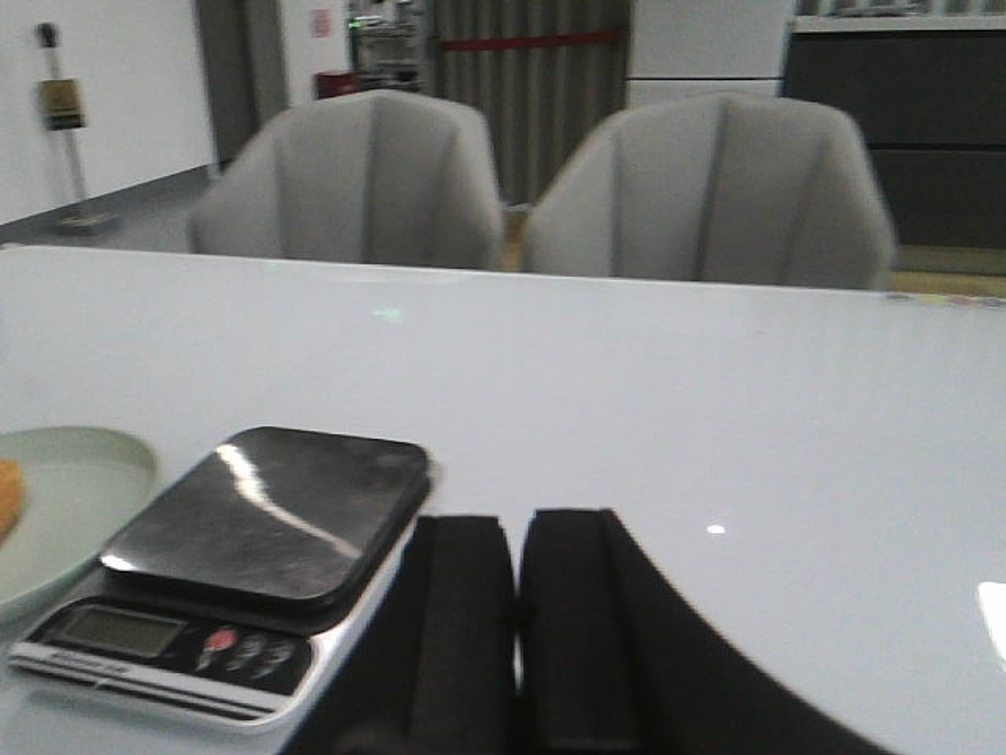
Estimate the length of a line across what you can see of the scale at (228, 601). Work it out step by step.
Actual span ≈ 19.4 cm
Opposite edges: (134, 702), (376, 439)
Span in pixels = √((376 − 134)² + (702 − 439)²) = 357 px
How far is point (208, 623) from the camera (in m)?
0.365
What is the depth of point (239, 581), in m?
0.373
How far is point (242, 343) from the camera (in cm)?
73.6
